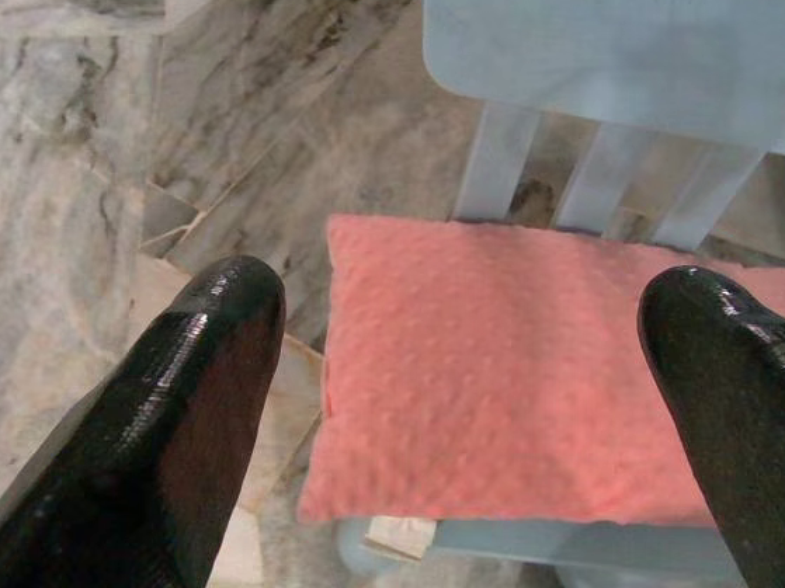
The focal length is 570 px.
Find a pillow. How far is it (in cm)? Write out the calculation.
Pixel: (520, 393)
Opposite edges: (547, 517), (566, 233)
Size in the image = √((566 − 547)² + (517 − 233)²) = 285 px
Actual size ≈ 21.9 cm
Distance = focal length × actual size / size in the image = 570 × 21.9 / 285 = 43.8 cm
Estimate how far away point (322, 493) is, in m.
0.383
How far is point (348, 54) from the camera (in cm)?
102.2
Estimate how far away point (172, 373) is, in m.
0.067
